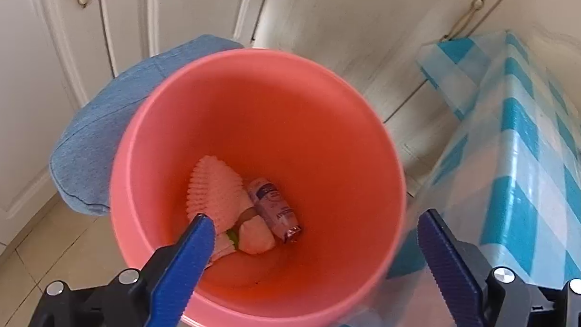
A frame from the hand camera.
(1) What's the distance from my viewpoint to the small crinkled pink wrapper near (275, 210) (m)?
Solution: Approx. 0.380 meters.
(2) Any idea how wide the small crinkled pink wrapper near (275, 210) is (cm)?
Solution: Approx. 4.0 centimeters.
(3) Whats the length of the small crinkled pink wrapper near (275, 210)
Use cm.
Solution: Approx. 9.6 centimeters.
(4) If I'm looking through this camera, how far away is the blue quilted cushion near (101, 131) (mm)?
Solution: Approx. 198 millimeters.
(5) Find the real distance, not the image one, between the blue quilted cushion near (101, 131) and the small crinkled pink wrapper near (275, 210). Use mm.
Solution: Approx. 244 millimeters.
